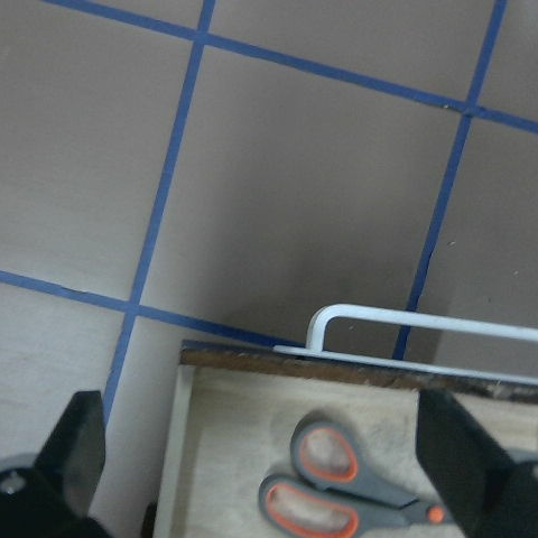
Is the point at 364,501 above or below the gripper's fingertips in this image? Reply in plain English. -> The point at 364,501 appears below the gripper's fingertips in the image.
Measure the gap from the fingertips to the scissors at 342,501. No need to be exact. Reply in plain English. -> I estimate 0.23 meters.
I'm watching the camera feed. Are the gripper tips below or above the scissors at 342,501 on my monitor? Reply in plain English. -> In the picture, the gripper tips are above the scissors at 342,501.
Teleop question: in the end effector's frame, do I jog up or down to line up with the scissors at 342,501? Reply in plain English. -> Go down.
